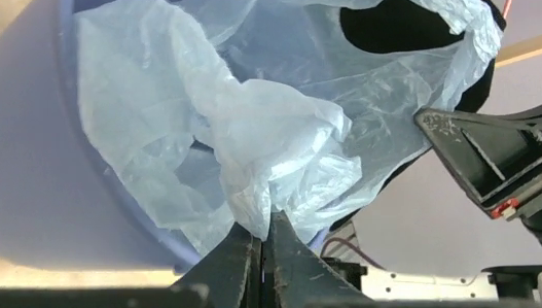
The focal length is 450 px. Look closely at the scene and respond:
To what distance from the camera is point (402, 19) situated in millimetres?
485

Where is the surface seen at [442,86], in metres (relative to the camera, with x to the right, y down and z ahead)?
(0.123, -0.049, 0.318)

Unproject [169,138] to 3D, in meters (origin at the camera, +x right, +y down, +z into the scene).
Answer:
(-0.043, -0.007, 0.187)

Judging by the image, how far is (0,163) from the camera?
0.871ft

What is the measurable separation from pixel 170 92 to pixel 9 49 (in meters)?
0.130

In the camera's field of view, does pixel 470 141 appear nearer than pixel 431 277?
Yes

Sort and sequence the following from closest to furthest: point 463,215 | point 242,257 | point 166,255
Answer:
point 242,257, point 166,255, point 463,215

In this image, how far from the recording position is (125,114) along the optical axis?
7.49 inches

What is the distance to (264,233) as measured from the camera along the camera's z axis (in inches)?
4.38

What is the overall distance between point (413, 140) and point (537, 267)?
1.349ft

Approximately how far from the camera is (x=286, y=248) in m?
0.099

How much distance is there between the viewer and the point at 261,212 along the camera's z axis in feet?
0.397

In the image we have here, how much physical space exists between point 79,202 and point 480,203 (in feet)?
0.894

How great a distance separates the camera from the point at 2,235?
0.320 m

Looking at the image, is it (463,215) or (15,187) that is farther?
(463,215)

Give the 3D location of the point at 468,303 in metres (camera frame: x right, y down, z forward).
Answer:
(0.015, 0.011, 0.033)

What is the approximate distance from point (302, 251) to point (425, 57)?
0.261m

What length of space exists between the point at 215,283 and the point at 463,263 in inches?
33.86

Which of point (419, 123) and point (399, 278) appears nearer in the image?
point (419, 123)

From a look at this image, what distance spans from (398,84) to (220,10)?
143mm

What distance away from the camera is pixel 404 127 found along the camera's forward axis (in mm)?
329

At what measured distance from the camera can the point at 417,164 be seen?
0.833 m

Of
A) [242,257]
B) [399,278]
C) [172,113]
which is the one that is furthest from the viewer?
[399,278]
